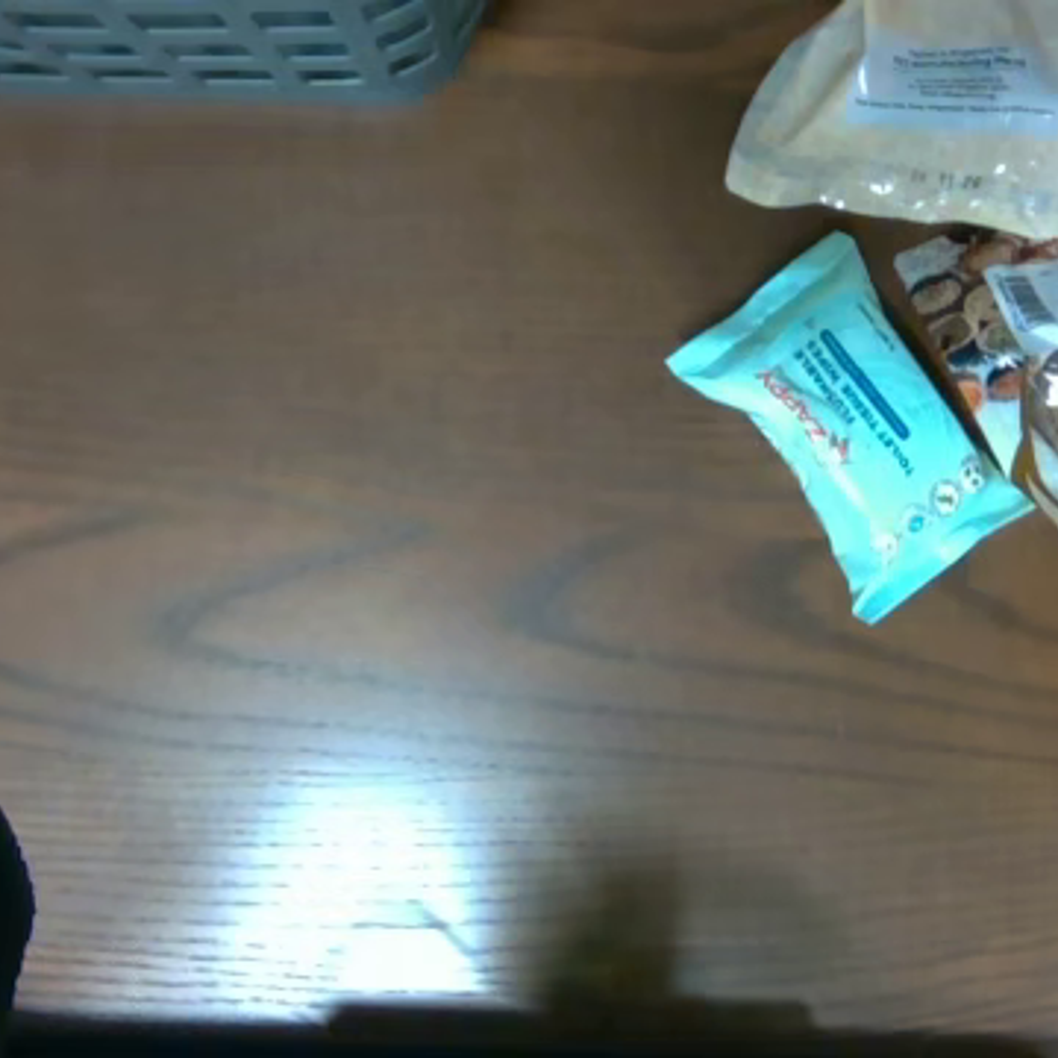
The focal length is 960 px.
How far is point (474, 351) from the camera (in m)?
0.38
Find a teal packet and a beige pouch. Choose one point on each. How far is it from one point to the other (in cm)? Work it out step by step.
Teal packet: pixel (803, 362), depth ≈ 34.6 cm
Beige pouch: pixel (936, 113), depth ≈ 33.0 cm
Gap in the image plane ≈ 9.5 cm
Depth gap = 34.6 - 33.0 = 1.6 cm
Total distance = sqrt(gap in the image plane^2 + depth gap^2) = sqrt(9.5^2 + 1.6^2) = 9.6 cm
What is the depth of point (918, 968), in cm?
38.2
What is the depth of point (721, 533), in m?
0.38
